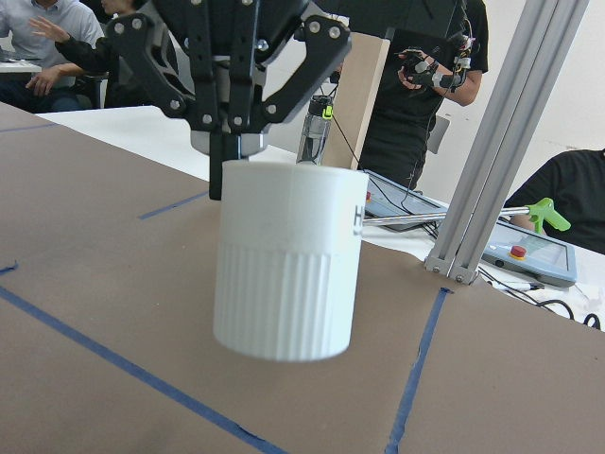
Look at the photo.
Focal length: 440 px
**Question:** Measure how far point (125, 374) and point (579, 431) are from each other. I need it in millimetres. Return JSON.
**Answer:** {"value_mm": 404}

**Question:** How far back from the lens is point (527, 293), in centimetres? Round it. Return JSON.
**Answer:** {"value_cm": 84}

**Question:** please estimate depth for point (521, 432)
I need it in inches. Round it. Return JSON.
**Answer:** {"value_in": 15}

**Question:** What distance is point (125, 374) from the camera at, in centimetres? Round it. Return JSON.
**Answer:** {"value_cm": 35}

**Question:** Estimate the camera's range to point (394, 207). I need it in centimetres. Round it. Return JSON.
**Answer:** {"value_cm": 106}

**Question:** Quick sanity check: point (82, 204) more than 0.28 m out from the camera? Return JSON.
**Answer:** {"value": true}

